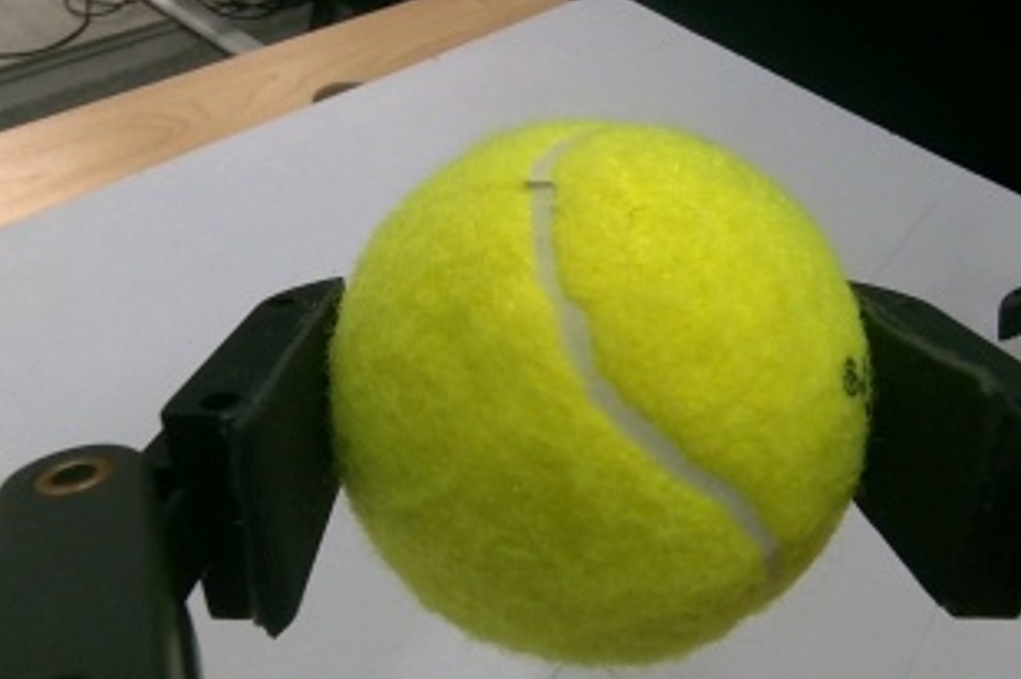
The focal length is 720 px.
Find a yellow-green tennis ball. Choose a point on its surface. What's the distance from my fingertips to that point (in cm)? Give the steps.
Where the fingertips would meet: at (571, 361), depth ≈ 10.8 cm
Yellow-green tennis ball: at (601, 364), depth ≈ 7.2 cm
Forward = object depth − fingertip depth = 7.2 − 10.8 = -3.6 cm
Right of the fingertips ≈ 0.1 cm
Down from the fingertips ≈ 0.2 cm
Total distance = √(forward² + right² + down²) = √((-3.6)² + 0.1² + 0.2²) = 3.6 cm
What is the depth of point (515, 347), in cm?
7.3
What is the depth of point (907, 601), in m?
0.266
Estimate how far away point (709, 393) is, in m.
0.073
